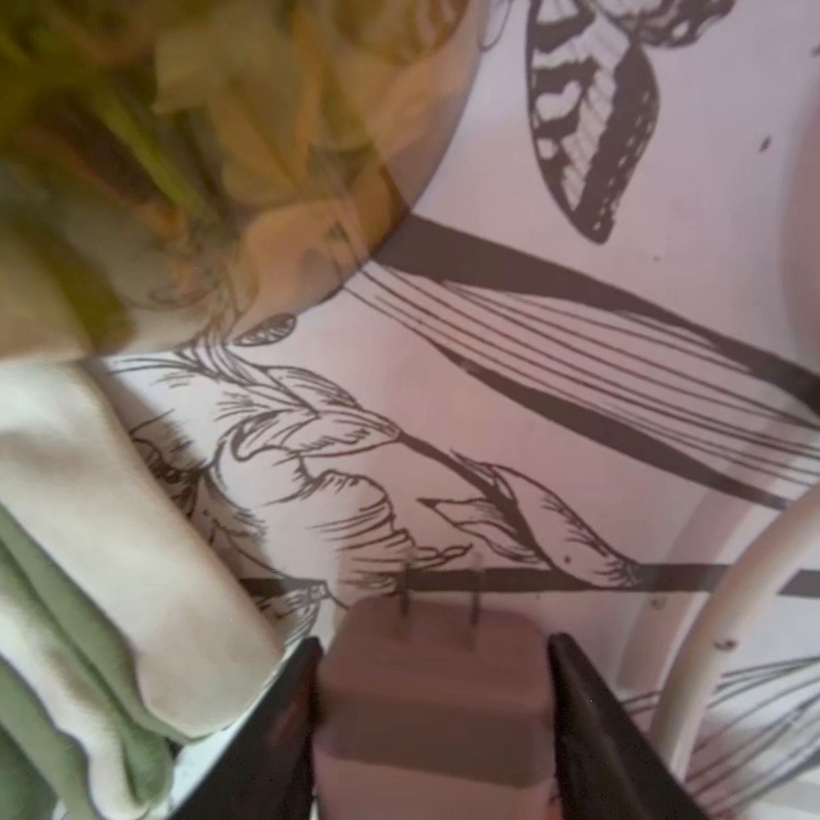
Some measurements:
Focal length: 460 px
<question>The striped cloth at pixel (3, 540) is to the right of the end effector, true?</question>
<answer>nope</answer>
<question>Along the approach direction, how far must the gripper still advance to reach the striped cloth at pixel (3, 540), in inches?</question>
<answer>0.5 in</answer>
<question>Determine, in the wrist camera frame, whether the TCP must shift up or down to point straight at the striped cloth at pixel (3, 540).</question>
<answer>up</answer>
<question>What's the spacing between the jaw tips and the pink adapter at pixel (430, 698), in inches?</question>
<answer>0.7 in</answer>
